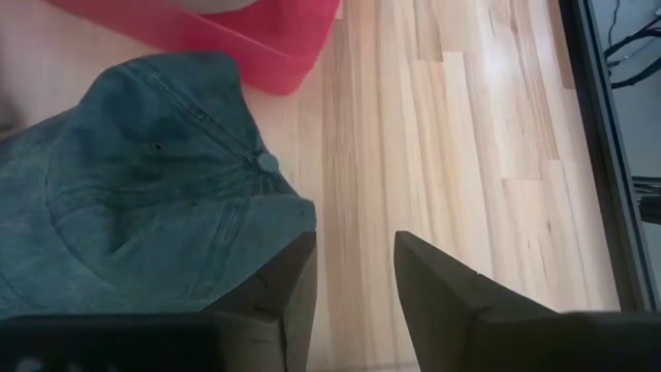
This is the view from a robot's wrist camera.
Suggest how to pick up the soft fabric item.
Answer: Pinch a raised fold or edge
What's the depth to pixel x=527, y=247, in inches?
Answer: about 11.7 inches
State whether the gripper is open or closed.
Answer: Open
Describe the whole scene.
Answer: A dark teal fabric item lies on a light wooden surface, with part of a pinkish-red container behind it. Two black gripper fingers reach in from the bottom. A dark edge runs down the right side, with some black cables beyond it.
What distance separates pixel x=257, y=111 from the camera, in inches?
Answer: about 10.3 inches
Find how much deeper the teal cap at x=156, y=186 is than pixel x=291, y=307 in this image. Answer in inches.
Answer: about 5.6 inches
